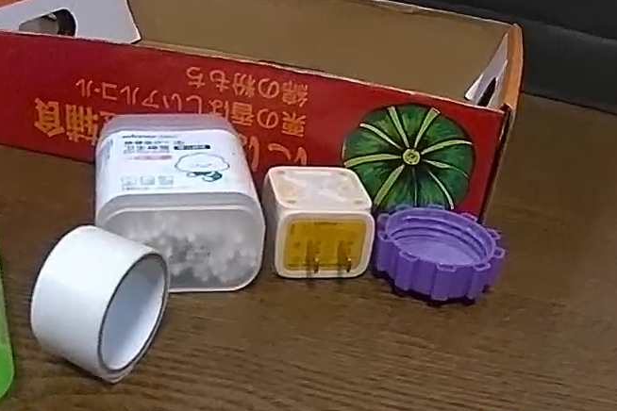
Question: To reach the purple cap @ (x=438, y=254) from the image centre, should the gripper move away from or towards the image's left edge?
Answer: away from

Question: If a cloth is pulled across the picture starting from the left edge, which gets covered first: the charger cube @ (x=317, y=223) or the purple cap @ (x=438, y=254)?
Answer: the charger cube

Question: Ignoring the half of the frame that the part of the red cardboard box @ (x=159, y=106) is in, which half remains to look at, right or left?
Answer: right

